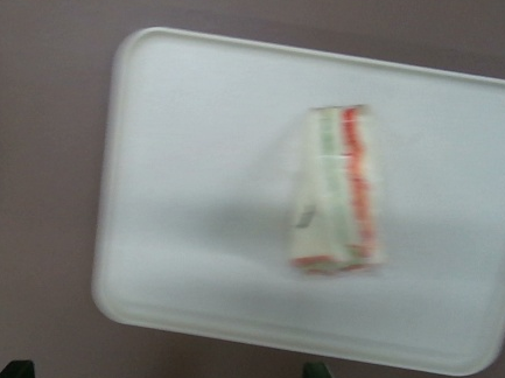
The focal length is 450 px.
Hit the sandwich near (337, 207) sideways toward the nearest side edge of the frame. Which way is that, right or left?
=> right
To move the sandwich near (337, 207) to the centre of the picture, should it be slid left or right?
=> left
